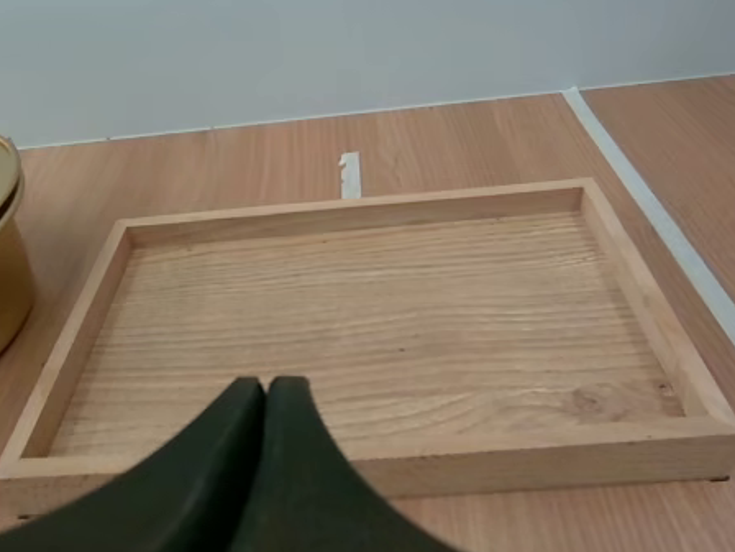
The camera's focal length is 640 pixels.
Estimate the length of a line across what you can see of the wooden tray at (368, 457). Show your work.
Actual size ~ 25.7 cm
Opposite edges: (44, 367), (678, 327)
Apparent size = sqrt((678 - 44)**2 + (367 - 327)**2) = 635 px
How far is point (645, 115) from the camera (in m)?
0.43
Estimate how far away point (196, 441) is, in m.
0.08
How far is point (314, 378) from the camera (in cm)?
26.5
